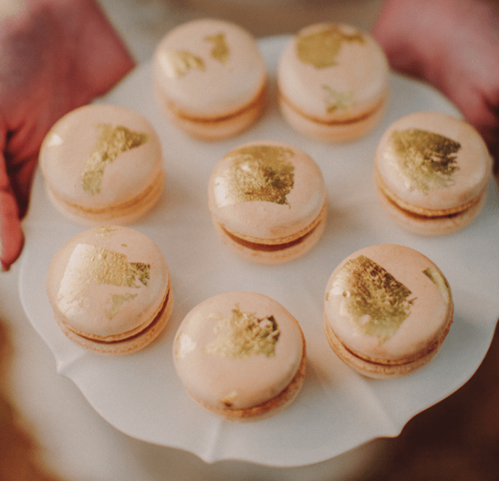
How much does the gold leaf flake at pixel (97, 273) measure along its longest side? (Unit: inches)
roughly 1.2 in
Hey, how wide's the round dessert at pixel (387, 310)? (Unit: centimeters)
roughly 4.5 cm
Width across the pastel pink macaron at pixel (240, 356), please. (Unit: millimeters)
roughly 45 mm
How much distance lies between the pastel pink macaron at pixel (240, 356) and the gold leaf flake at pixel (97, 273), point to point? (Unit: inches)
roughly 2.3 in
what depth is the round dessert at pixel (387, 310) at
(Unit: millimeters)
roughly 241 mm
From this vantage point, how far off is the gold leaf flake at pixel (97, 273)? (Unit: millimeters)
roughly 249 mm
